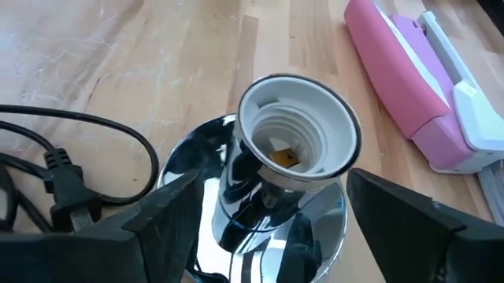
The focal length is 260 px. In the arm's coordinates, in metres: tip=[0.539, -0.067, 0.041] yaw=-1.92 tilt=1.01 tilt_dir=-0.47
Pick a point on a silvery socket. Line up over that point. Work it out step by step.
Silvery socket: pixel (295, 157)
Spot straight below the gripper: (275, 184)
Offset right in the picture ≈ 0.005 m
Offset up in the picture ≈ 0.005 m
Picture right, in the arm's axes = (cos(yaw), sin(yaw)) = (cos(-1.92), sin(-1.92)) = (-0.342, -0.940)
Picture up, in the arm's axes = (-sin(yaw), cos(yaw)) = (0.940, -0.342)
Move = offset right * picture right + offset up * picture up = 0.005 * (-0.342, -0.940) + 0.005 * (0.940, -0.342) = (0.003, -0.006) m
New position = tip + move = (0.539, -0.067) + (0.003, -0.006) = (0.542, -0.073) m
Distance to move = sqrt(0.003^2 + (-0.006)^2) = 0.007 m
Lined up already (within 0.02 m)? 0.007 < 0.02, so yes
